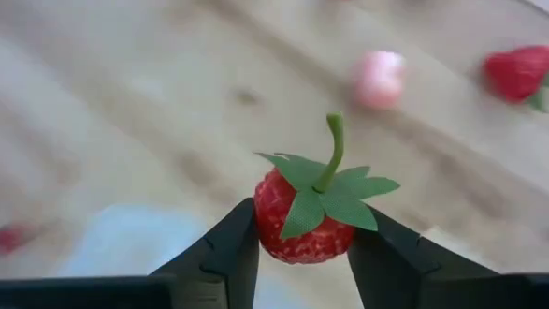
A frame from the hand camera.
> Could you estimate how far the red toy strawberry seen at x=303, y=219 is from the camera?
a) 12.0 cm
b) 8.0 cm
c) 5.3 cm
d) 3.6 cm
b
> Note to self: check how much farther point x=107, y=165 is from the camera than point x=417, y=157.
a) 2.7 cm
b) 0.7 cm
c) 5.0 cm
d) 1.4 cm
c
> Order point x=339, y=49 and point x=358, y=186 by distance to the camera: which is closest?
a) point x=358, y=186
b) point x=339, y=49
a
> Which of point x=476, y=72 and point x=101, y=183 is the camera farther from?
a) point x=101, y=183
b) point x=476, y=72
a
